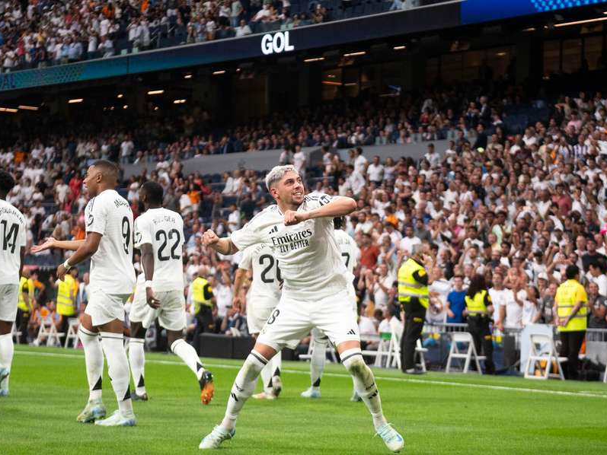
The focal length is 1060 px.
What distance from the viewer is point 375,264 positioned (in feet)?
77.2

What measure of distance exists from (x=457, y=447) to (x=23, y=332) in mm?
23272

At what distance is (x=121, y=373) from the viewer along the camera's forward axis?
389 inches

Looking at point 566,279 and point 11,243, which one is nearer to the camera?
point 11,243

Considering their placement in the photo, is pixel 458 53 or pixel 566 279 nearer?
pixel 566 279

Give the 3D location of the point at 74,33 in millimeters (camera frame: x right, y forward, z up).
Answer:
(-8922, 41365, 7544)

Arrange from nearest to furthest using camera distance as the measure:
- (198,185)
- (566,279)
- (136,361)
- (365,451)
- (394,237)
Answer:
(365,451), (136,361), (566,279), (394,237), (198,185)

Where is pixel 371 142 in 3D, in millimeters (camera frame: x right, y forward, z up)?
(2033, 31916, 2547)

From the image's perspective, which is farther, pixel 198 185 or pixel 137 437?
pixel 198 185

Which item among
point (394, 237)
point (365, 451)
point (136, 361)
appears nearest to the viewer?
point (365, 451)

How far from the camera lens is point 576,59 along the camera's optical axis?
32.4 meters

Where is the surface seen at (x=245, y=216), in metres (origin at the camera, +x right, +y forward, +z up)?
(-1.62, 29.68, 0.31)

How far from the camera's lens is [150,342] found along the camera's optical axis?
1068 inches

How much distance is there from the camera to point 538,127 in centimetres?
2562

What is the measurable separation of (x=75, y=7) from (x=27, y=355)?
23379 millimetres

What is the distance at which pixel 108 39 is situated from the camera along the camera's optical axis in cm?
3937

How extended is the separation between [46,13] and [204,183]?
15.5 m

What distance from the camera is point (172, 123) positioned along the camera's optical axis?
42164mm

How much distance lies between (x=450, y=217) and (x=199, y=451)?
628 inches

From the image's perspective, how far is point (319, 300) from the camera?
8.82 meters

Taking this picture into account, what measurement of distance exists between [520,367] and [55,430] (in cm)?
1221

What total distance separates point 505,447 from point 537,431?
1411 mm

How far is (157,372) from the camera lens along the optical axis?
719 inches
